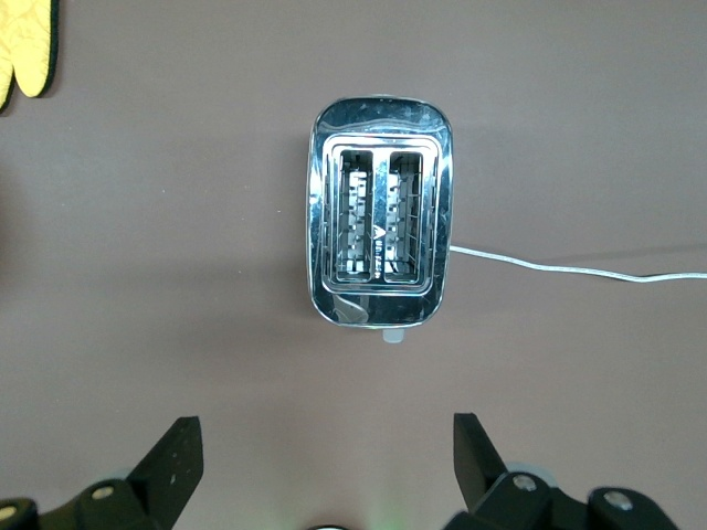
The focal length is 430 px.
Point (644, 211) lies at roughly 25.1in from the camera.
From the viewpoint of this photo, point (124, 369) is 26.5in away.
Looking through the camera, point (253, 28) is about 23.6in away.
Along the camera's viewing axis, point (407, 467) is 27.5in out.
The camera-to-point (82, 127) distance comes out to 24.2in.
